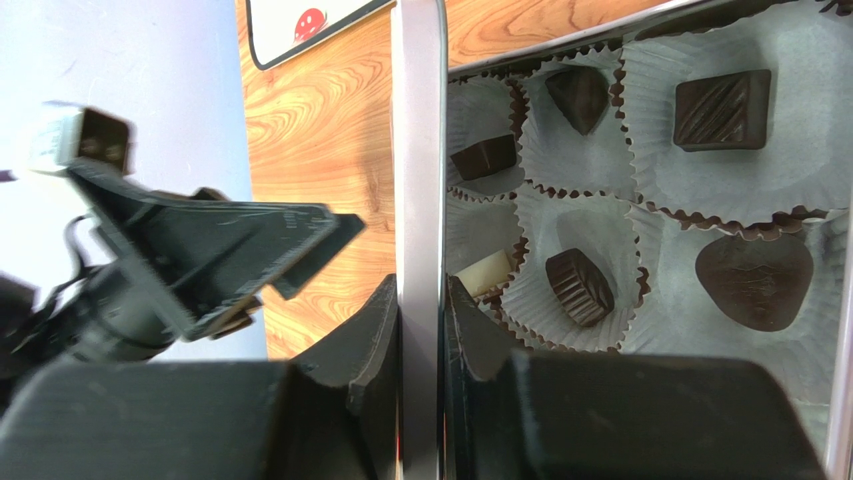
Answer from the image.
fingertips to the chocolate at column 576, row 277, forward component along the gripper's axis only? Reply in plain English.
About 4.1 cm along the axis.

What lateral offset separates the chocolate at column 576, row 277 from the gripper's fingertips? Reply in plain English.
7.9 cm to the right to line up with the chocolate at column 576, row 277.

